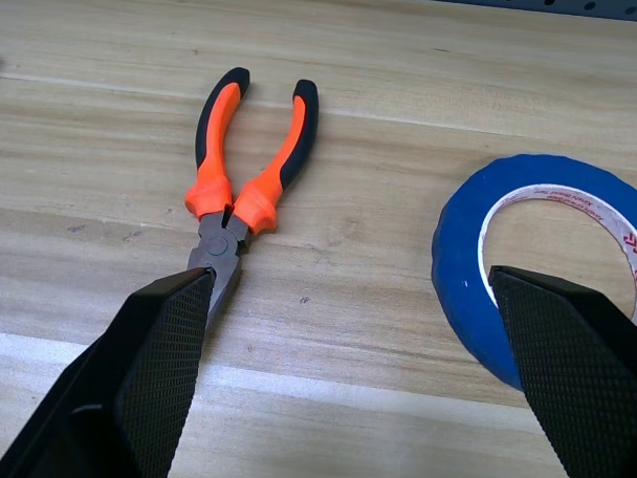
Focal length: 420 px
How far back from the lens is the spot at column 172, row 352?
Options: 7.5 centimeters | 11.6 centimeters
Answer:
7.5 centimeters
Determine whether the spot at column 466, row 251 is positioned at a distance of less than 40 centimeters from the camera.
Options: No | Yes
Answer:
Yes
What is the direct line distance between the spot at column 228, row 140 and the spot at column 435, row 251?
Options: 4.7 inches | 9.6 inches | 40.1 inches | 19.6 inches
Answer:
4.7 inches
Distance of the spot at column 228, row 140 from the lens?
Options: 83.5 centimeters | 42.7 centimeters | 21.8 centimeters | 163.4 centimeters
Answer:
21.8 centimeters
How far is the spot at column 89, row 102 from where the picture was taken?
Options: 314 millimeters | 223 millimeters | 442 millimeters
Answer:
223 millimeters
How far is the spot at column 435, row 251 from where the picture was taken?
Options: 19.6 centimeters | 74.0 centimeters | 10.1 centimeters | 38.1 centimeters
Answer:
19.6 centimeters
